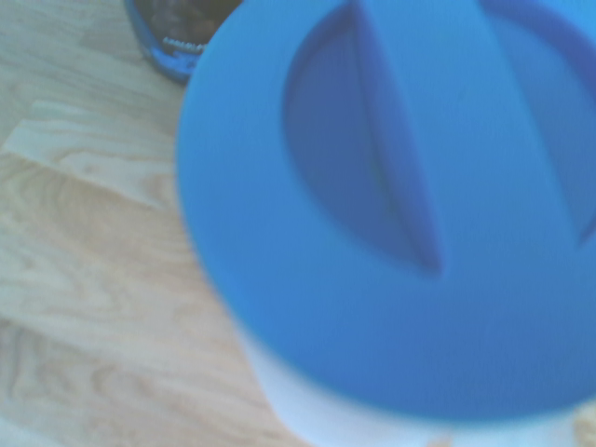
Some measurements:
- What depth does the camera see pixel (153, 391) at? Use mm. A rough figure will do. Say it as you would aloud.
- Three hundred thirty-nine millimetres.
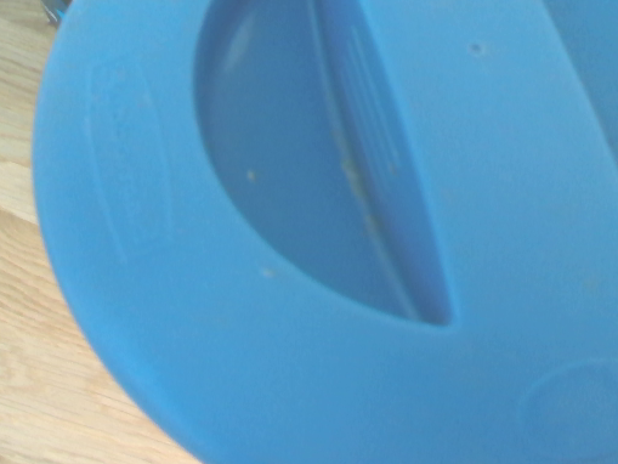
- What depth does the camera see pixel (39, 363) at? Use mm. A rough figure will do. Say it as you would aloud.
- Three hundred thirty-eight millimetres.
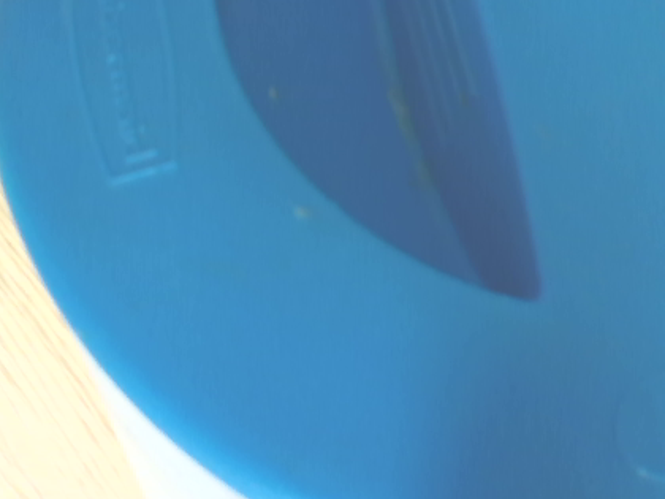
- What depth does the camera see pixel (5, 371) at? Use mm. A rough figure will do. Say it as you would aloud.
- Three hundred fifty millimetres.
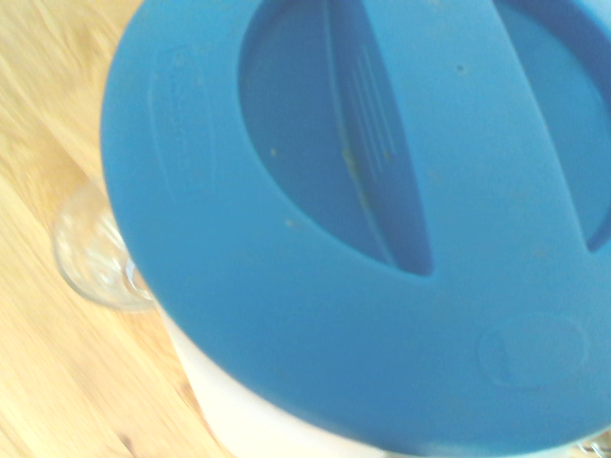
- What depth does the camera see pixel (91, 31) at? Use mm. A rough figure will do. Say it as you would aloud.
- Four hundred sixty-five millimetres.
